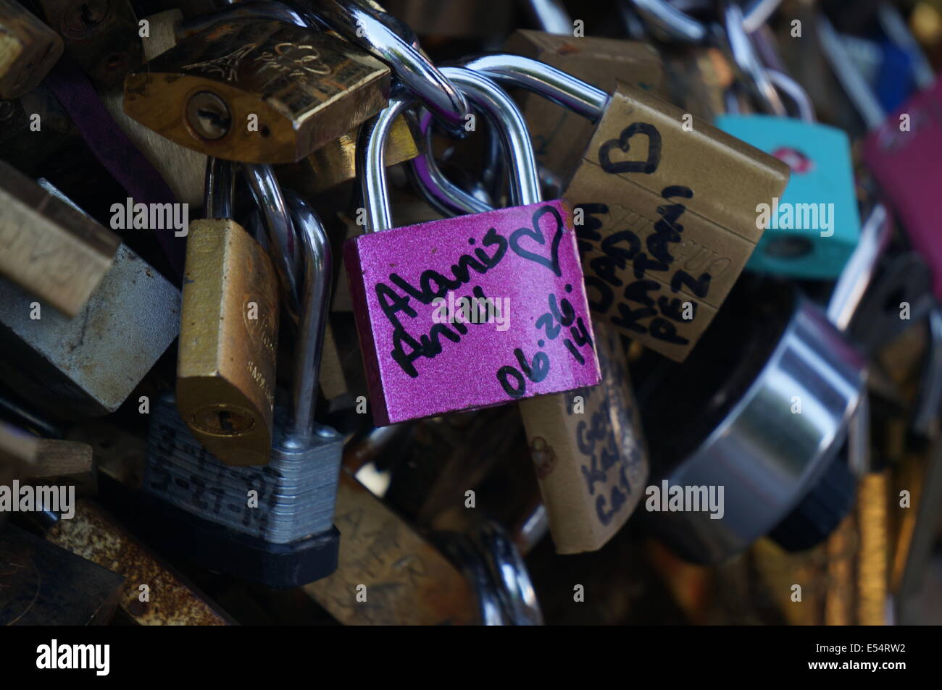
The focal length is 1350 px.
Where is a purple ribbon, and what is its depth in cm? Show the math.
Location: (114, 148)
Edge pixels: (57, 63), (182, 274)
Size in the image = √((182 - 57)² + (274 - 63)²) = 245 px
True size ≈ 4.6 cm
Depth = focal length × true size / size in the image = 1350 × 4.6 / 245 = 25.3 cm
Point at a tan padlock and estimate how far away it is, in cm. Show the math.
Location: (667, 219)
Edge pixels: (661, 352), (672, 106)
Size in the image = √((672 - 661)² + (352 - 106)²) = 246 px
True size ≈ 4.8 cm
Depth = focal length × true size / size in the image = 1350 × 4.8 / 246 = 26.3 cm
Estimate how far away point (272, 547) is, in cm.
25.3
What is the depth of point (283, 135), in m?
0.23
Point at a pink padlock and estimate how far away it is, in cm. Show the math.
Location: (468, 289)
Edge pixels: (454, 80), (480, 405)
Size in the image = √((480 - 454)² + (405 - 80)²) = 326 px
True size ≈ 5.9 cm
Depth = focal length × true size / size in the image = 1350 × 5.9 / 326 = 24.4 cm
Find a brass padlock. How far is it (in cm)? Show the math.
Location: (227, 333)
Edge pixels: (219, 161), (232, 463)
Size in the image = √((232 - 219)² + (463 - 161)²) = 302 px
True size ≈ 5.2 cm
Depth = focal length × true size / size in the image = 1350 × 5.2 / 302 = 23.2 cm
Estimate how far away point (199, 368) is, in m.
0.22
